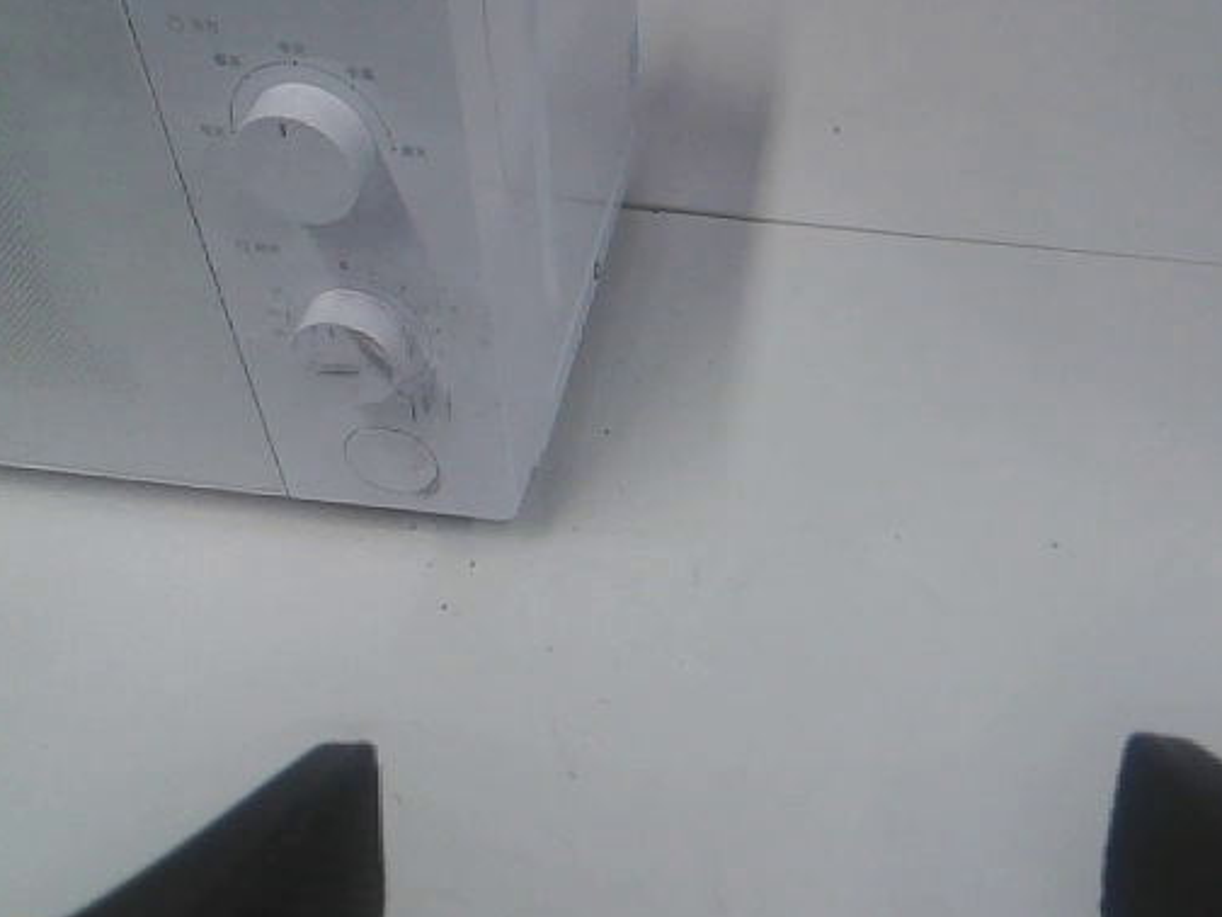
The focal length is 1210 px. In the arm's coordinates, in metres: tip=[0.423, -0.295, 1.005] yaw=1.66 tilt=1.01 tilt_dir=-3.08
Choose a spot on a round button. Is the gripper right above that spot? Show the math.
Round button: pixel (389, 459)
Where the gripper would land: below the picture
Offset right in the picture ≈ -0.115 m
Offset up in the picture ≈ 0.246 m
Picture right, in the arm's axes = (cos(yaw), sin(yaw)) = (cos(1.66), sin(1.66)) = (-0.089, 0.996)
Picture up, in the arm's axes = (-sin(yaw), cos(yaw)) = (-0.996, -0.089)
Move = offset right × picture right + offset up × picture up = -0.115 × (-0.089, 0.996) + 0.246 × (-0.996, -0.089) = (-0.235, -0.136) m
New position = tip + move = (0.423, -0.295) + (-0.235, -0.136) = (0.188, -0.431) m
Length of the move = √((-0.235)² + (-0.136)²) = 0.272 m
Lined up (within 0.02 m)? 0.272 ≥ 0.02, so no
